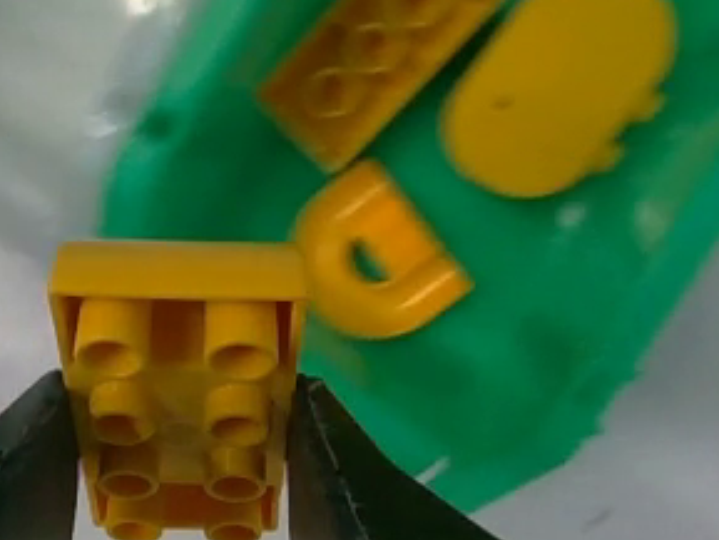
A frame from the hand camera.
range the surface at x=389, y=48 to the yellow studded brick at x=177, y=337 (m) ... 0.163
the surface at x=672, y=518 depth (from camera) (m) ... 0.304
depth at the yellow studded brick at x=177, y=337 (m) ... 0.124
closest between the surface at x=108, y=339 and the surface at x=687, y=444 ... surface at x=108, y=339
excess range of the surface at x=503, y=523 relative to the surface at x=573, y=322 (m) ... 0.058
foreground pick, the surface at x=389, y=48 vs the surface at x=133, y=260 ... surface at x=133, y=260
